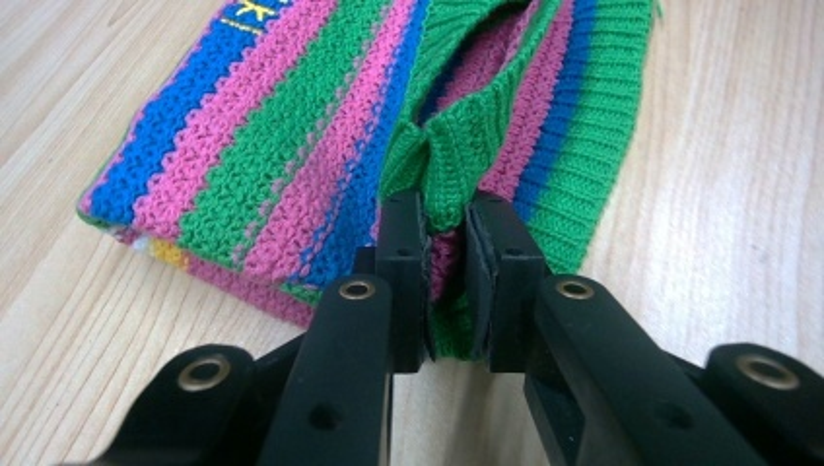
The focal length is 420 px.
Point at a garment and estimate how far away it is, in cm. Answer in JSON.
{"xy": [335, 101], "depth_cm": 11.5}
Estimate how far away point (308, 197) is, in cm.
10.3
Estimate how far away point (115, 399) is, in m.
0.115
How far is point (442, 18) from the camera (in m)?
0.122
